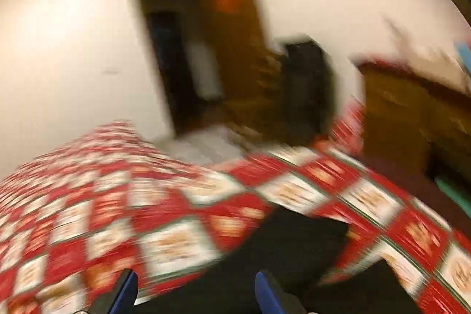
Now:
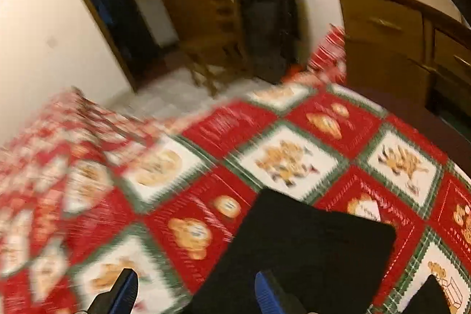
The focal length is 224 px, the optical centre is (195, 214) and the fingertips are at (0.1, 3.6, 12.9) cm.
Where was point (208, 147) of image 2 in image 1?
[243, 180]
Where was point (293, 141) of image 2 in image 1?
[299, 183]
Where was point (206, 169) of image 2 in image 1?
[240, 192]
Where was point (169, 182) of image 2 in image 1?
[214, 196]
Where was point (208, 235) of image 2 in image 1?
[239, 225]
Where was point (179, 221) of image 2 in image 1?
[219, 217]
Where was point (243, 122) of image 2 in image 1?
[269, 169]
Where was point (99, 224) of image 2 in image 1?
[161, 212]
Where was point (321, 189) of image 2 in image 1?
[312, 210]
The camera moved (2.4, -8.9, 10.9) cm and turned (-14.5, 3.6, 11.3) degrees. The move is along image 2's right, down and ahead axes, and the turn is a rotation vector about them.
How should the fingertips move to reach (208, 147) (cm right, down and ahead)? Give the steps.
Match in image 1: (243, 180)
Lens distortion: small
Without the rotation = (243, 180) rotated by (14.5, -3.6, -11.3) degrees = (218, 111)
Shift in y = 111 - 147 = -36 px
Pixels from centre = 111 - 214 = -103 px
Depth = (focal length × move down - pixels from centre × move ahead) / shift = (224 × (-8.9) - (-103) × 10.9) / (-36) = (-1993.6 - (-1122.7)) / (-36) = -870.9 / (-36) = 24.2 cm
Right of the camera ≈ 1.5 cm
Down from the camera ≈ -7.5 cm
Offset = (right, down, depth) - fingertips = (1.5, -7.5, 24.2) - (0.1, 3.6, 12.9) = (1.4, -11.1, 11.3) cm
Would closing now pinch that exact spot? no
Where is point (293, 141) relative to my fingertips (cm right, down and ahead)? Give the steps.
Match in image 1: (299, 183)
Lens distortion: large, but it has little effect on this depth
Without the rotation = (299, 183) rotated by (14.5, -3.6, -11.3) degrees = (276, 104)
Shift in y = 104 - 141 = -37 px
Pixels from centre = 104 - 214 = -110 px
Depth = (focal length × move down - pixels from centre × move ahead) / shift = (224 × (-8.9) - (-110) × 10.9) / (-37) = (-1993.6 - (-1199)) / (-37) = -794.6 / (-37) = 21.5 cm
Right of the camera ≈ 10.6 cm
Down from the camera ≈ -7.9 cm
Offset = (right, down, depth) - fingertips = (10.6, -7.9, 21.5) - (0.1, 3.6, 12.9) = (10.5, -11.5, 8.6) cm
Would closing now pinch that exact spot? no
